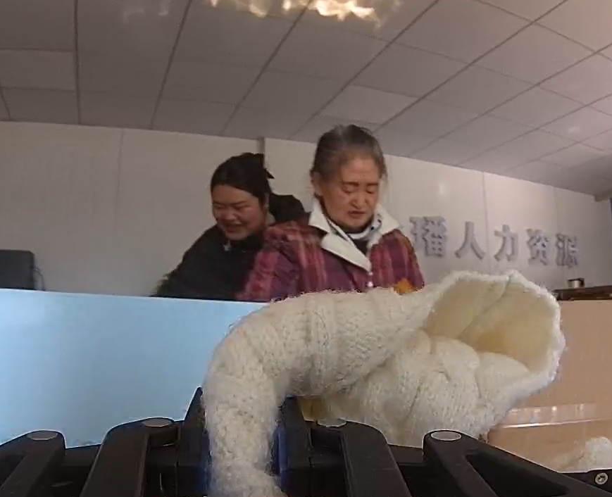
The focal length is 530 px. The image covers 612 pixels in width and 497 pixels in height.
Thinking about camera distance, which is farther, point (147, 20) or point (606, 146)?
point (606, 146)

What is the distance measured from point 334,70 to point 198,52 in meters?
0.879

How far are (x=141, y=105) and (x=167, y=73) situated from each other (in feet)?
1.830

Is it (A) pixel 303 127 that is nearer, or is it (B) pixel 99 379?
(B) pixel 99 379

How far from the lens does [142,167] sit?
405.9 cm

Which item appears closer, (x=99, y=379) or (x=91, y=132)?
(x=99, y=379)

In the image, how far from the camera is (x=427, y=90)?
356.5cm

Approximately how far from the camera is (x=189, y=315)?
459mm

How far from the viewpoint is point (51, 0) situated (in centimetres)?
231.7

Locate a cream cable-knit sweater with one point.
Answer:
(389, 364)

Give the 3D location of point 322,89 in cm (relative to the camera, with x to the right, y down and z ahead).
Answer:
(12.7, -111.3, 356.9)

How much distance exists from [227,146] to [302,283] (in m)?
3.484

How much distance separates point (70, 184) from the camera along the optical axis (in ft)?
12.497

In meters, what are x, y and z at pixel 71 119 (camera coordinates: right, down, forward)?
(-1.852, -1.058, 3.831)

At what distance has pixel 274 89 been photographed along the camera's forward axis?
11.726 ft

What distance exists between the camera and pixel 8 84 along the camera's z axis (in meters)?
3.136

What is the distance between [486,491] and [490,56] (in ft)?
11.235

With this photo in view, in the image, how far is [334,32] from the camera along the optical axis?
2.866 meters
